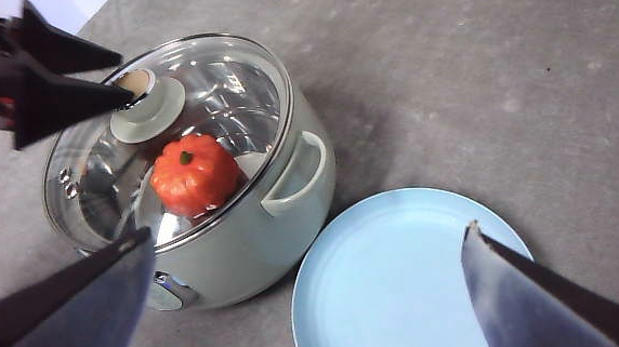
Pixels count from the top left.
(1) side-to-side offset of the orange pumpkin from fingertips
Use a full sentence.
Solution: With respect to the gripper tips, the lateral displacement of the orange pumpkin is 104 mm left.
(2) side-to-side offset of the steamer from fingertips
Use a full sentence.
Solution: With respect to the gripper tips, the lateral displacement of the steamer is 61 mm left.
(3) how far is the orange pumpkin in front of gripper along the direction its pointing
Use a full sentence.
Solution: Along the gripper's pointing direction, the orange pumpkin lies ahead of the fingertips by 292 mm.
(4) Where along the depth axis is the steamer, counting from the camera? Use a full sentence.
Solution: The distance between the lens and the steamer is 362 mm.
